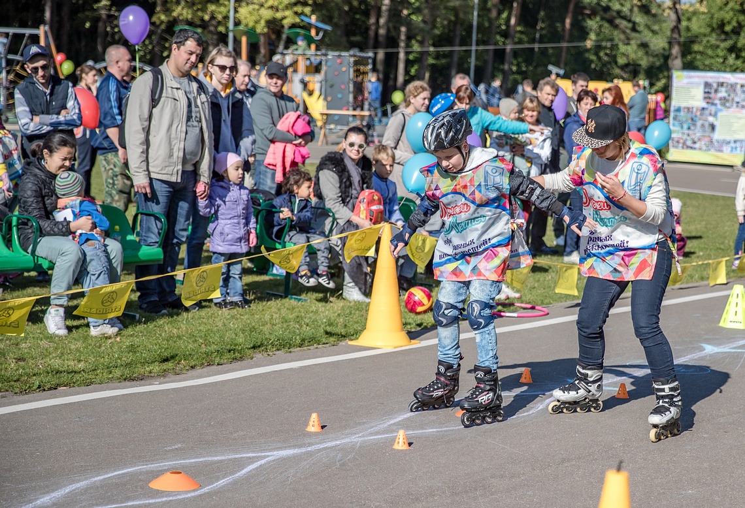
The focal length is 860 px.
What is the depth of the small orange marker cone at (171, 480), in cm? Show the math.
Opposite edges: (148, 483), (199, 483)
True size: about 24.7 cm
Size in the image = 199 - 148 = 51 px
Depth = focal length * true size / size in the image = 860 * 24.7 / 51 = 416.5 cm
